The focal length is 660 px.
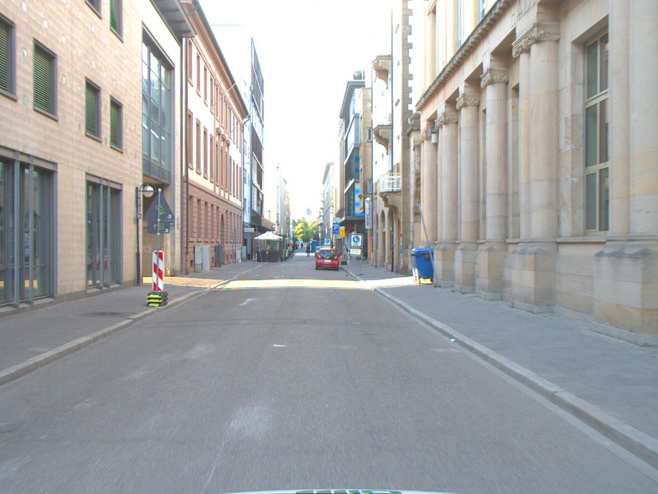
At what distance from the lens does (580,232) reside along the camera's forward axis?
13777 millimetres

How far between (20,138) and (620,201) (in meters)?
12.1

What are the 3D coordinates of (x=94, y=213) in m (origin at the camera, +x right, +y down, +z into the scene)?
(-8.11, -1.12, 22.78)

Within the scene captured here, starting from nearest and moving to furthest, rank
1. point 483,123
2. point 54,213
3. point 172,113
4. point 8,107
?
point 8,107 → point 54,213 → point 483,123 → point 172,113

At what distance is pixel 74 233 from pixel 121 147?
568 centimetres

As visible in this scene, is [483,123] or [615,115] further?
[483,123]

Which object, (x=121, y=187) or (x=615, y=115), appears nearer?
(x=615, y=115)

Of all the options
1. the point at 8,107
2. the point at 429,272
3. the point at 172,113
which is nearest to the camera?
the point at 8,107

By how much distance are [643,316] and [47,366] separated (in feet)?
28.4

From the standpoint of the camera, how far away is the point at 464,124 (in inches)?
836

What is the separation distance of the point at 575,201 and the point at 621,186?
10.2 feet

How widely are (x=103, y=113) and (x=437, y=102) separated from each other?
12331 mm

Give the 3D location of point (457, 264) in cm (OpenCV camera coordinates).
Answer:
(418, 55, 2165)

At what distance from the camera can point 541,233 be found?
14.5 metres

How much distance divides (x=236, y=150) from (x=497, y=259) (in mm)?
44014

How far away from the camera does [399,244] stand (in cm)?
3750

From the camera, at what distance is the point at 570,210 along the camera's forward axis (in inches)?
550

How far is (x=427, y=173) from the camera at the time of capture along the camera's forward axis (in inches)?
1096

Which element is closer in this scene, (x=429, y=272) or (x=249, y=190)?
(x=429, y=272)

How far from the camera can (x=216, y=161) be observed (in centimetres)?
4527

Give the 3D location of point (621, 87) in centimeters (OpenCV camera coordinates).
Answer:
(467, -243, 1072)

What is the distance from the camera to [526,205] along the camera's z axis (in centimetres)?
1523

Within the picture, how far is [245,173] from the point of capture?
69.3 metres
